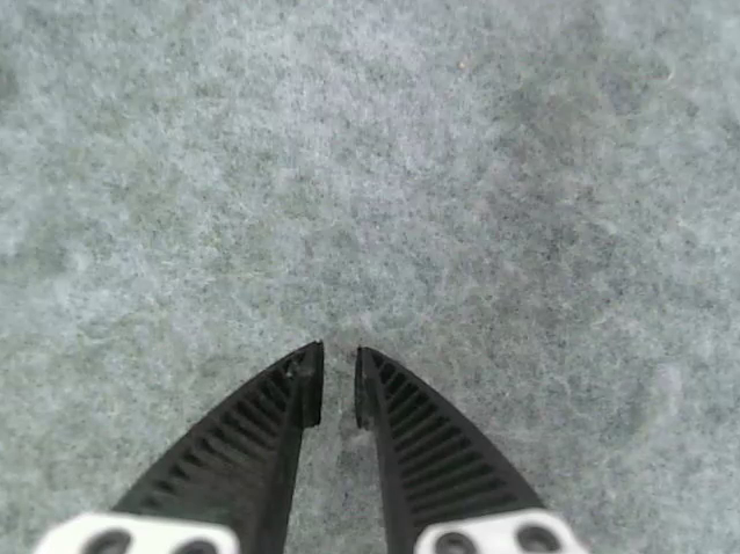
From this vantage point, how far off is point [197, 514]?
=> I'd say 0.076 metres.
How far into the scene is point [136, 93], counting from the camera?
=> I'd say 0.133 metres.
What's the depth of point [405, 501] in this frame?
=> 0.087 metres, roughly.
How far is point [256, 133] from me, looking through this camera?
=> Close to 0.135 metres.
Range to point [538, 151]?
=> Around 0.143 metres.
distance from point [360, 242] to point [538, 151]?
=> Roughly 0.056 metres in a straight line.
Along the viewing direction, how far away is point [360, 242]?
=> About 0.136 metres from the camera.
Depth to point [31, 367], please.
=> 0.126 metres, roughly.
